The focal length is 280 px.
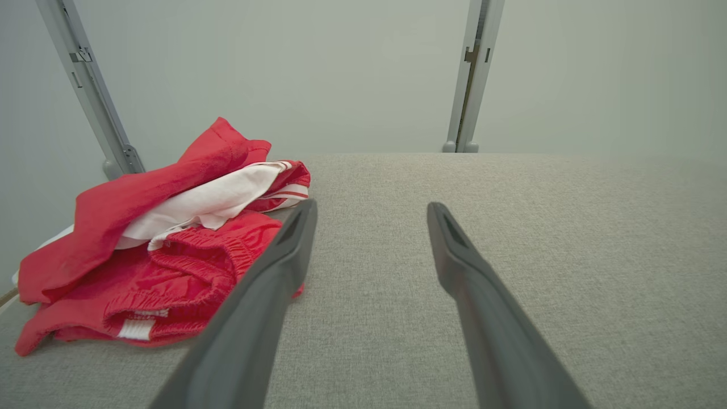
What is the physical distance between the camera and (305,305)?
0.222m

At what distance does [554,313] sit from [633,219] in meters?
0.201

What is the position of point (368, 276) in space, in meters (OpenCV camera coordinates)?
(0.004, 0.072, 0.245)

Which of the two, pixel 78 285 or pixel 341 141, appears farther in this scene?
pixel 341 141

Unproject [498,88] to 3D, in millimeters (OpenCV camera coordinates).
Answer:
(377, -298, 763)

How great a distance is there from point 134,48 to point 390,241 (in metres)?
0.851

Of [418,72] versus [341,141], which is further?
[341,141]

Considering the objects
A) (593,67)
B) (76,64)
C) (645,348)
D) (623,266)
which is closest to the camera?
(645,348)

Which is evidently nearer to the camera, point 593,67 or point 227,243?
point 227,243

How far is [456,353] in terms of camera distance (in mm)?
195

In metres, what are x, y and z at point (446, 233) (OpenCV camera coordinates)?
(0.026, 0.012, 0.088)

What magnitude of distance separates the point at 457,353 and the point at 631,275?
0.192m

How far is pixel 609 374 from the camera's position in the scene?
0.182 metres

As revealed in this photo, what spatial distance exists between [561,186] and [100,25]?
1051 mm

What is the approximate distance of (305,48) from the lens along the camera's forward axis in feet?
2.297

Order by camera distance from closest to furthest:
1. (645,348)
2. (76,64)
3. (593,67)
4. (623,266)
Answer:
(645,348), (623,266), (76,64), (593,67)

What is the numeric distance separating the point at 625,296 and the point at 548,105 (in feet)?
2.385

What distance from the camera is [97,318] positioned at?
183mm

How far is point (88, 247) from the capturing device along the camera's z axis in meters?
0.195

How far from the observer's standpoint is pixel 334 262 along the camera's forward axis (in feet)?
0.846

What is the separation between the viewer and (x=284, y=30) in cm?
67.7

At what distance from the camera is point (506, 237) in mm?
285

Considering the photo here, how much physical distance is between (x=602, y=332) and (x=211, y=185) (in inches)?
13.68
